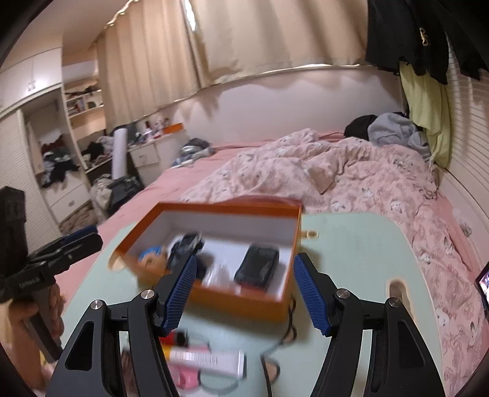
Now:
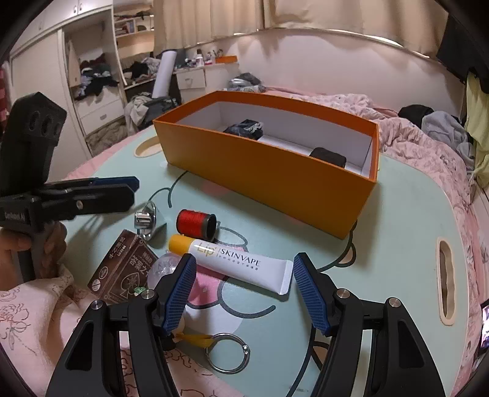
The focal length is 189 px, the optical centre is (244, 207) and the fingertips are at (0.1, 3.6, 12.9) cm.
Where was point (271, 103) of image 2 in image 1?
[207, 209]
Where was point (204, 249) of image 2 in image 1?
[179, 355]
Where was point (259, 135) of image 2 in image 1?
[201, 246]
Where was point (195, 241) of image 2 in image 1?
[172, 349]
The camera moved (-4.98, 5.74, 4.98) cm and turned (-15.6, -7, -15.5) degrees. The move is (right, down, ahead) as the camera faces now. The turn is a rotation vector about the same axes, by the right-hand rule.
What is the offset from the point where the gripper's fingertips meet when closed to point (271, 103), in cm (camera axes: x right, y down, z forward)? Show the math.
Same point in image 1: (207, 209)
Lens distortion: too large to triangulate
Depth by eye: about 22.6 cm
Right of the camera: about 3.7 cm
Down from the camera: about -14.1 cm
Offset = (right, down, depth) - fingertips = (3.7, -14.1, 22.6) - (0.1, 3.6, 12.9) = (3.6, -17.7, 9.7) cm
If I closed now, would that point be between the fingertips? no
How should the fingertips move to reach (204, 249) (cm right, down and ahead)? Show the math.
Same point in image 1: (179, 355)
Lens distortion: too large to triangulate
Depth by eye: about 13.1 cm
Right of the camera: about -2.9 cm
Down from the camera: about 3.0 cm
Offset = (right, down, depth) - fingertips = (-2.9, 3.0, 13.1) - (0.1, 3.6, 12.9) = (-3.0, -0.6, 0.2) cm
If I closed now, would that point be between the fingertips? maybe
